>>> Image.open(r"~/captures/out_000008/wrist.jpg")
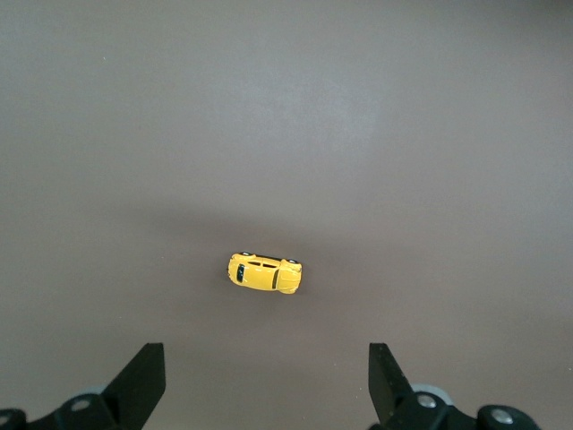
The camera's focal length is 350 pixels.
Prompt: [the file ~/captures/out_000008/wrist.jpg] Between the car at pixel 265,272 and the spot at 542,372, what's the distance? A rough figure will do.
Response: Approximately 48 centimetres.

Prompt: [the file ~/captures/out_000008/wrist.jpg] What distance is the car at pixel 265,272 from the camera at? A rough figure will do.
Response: It's about 48 centimetres away.

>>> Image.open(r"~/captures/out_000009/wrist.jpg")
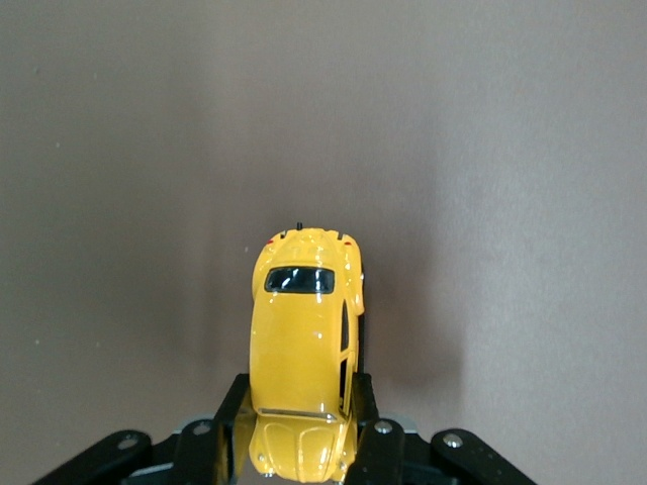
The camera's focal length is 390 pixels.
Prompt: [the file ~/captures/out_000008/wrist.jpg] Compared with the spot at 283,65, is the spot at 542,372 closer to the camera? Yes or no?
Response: No

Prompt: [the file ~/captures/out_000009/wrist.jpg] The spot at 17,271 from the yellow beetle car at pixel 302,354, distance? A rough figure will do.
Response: About 17 centimetres, straight-line.

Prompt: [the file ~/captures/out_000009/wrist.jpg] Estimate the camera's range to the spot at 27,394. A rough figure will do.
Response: Around 20 centimetres.

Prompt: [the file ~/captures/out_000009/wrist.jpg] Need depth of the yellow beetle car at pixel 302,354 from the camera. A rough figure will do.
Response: Approximately 14 centimetres.

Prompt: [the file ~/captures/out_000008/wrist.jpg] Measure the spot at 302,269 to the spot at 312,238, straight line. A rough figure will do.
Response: 5 centimetres or so.

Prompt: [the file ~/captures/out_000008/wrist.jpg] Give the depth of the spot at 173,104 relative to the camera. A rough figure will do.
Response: Looks like 47 centimetres.

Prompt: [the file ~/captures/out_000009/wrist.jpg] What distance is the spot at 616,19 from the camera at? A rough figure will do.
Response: I'd say 15 centimetres.

